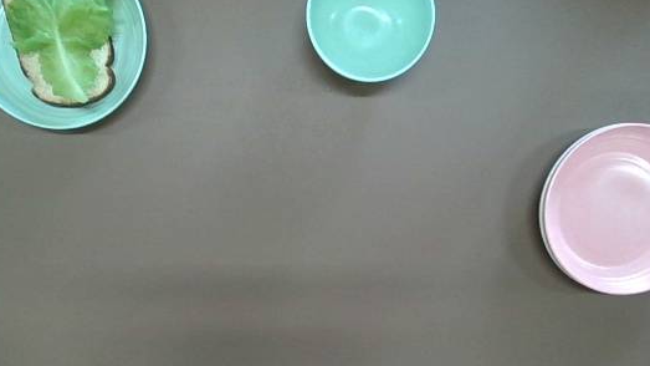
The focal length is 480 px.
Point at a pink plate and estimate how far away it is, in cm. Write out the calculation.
Location: (609, 209)
Edges: (609, 126), (609, 293)
Size in pixels = 293 - 126 = 167 px
Real size: about 19.4 cm
Distance = focal length * real size / size in pixels = 480 * 19.4 / 167 = 55.8 cm
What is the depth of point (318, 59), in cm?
55.2
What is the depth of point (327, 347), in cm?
59.3
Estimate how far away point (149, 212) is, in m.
0.57
